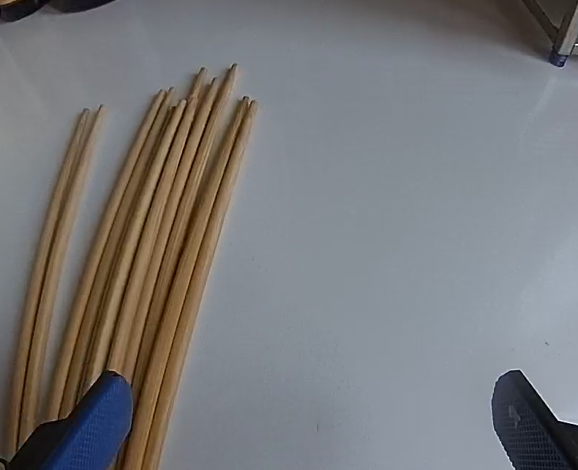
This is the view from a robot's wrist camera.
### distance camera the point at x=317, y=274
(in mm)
189 millimetres

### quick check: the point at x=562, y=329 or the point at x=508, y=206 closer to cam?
the point at x=562, y=329

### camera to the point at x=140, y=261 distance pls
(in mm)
191 millimetres

